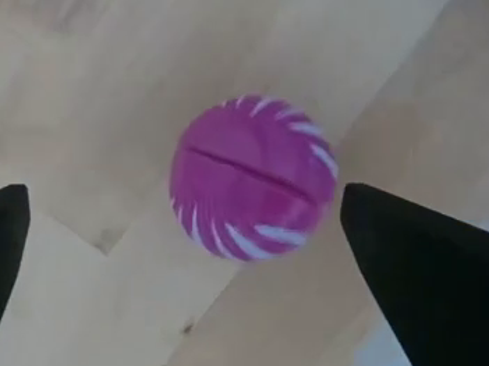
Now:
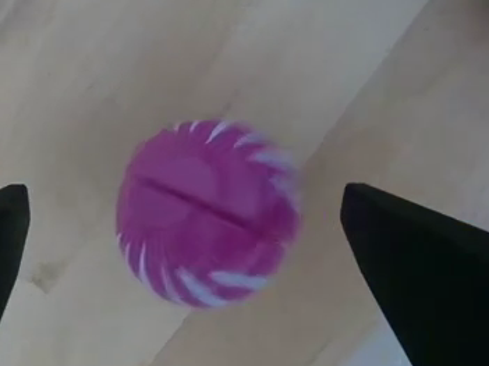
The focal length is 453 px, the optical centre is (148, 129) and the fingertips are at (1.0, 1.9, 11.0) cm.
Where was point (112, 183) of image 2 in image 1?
[164, 156]
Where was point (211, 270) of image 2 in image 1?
[257, 225]
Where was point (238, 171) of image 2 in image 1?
[280, 140]
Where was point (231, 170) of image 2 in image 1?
[274, 139]
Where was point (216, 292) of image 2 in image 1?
[262, 246]
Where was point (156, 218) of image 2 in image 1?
[207, 181]
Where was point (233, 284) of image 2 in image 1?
[277, 237]
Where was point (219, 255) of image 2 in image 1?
[263, 212]
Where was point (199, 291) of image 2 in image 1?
[247, 244]
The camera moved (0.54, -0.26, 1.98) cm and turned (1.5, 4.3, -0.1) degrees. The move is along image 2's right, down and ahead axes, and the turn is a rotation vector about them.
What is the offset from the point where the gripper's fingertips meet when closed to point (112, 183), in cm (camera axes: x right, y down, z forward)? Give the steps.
In image 1: (164, 156)
Lens distortion: small
Without the rotation = (164, 156) rotated by (-1.5, -4.3, 0.1) degrees = (130, 168)
Disparity in x = 130 − 112 = 18 px
Pixels from centre = 130 − 148 = -18 px
Depth = (focal length × move right − pixels from centre × move ahead) ÷ disparity = (453 × 0.54 − (-18) × 1.98) ÷ 18 = (244.62 − (-35.64)) ÷ 18 = 280.26 ÷ 18 = 15.6 cm
Right of the camera = (x − centre x) × depth ÷ focal length = (112 − 148) × 15.6 ÷ 453 = -1.2 cm
Down from the camera = (y − centre y) × depth ÷ focal length = (183 − 129) × 15.6 ÷ 453 = 1.9 cm
Offset = (right, down, depth) − fingertips = (-1.2, 1.9, 15.6) − (1.0, 1.9, 11.0) = (-2.2, 0.0, 4.6) cm
Would closing now pinch that exact spot? no
